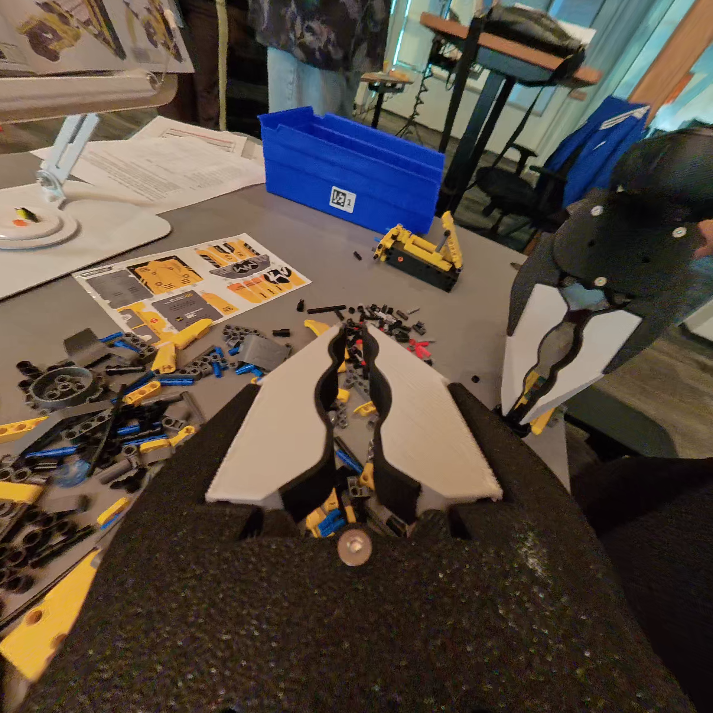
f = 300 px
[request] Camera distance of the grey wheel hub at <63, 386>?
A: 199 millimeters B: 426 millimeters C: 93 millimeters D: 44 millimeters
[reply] A
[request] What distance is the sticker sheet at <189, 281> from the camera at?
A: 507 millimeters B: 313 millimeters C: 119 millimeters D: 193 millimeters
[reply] B
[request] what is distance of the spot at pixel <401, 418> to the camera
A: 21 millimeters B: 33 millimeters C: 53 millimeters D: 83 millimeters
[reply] D
